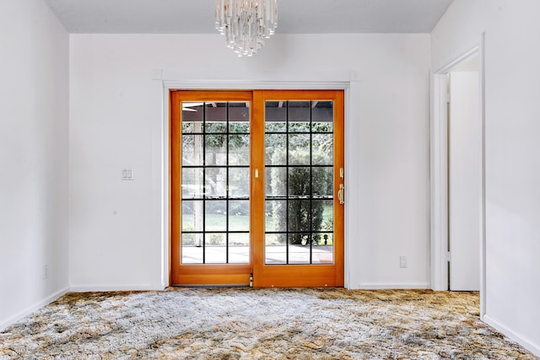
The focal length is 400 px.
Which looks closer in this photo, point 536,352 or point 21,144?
point 536,352

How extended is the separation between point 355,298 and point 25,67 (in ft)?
10.7

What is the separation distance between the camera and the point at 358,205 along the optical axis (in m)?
3.80

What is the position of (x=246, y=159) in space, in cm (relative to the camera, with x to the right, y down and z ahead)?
(-23, -20, 398)

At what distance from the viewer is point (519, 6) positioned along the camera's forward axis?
2523 mm

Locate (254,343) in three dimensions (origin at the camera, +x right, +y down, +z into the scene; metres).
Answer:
(-0.10, 1.03, 2.52)

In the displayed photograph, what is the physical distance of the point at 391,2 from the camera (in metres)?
3.39

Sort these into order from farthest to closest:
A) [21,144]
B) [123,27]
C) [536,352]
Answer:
[123,27], [21,144], [536,352]

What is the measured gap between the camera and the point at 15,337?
262cm

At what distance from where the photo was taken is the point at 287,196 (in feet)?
12.9

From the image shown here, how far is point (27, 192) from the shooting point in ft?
10.1

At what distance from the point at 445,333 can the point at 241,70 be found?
2.77 meters

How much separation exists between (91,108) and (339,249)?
273 centimetres

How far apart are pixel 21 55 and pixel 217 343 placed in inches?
101

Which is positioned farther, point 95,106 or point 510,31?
point 95,106

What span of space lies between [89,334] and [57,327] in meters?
0.30

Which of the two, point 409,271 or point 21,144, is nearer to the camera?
point 21,144

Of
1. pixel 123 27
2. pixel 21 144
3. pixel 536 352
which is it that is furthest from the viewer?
pixel 123 27

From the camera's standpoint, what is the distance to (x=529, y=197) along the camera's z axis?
7.95 feet

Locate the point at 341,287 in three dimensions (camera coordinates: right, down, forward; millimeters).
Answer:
(694, 1043, 3891)

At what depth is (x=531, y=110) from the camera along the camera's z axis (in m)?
2.42

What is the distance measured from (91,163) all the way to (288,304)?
2.23 meters

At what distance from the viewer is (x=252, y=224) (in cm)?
395
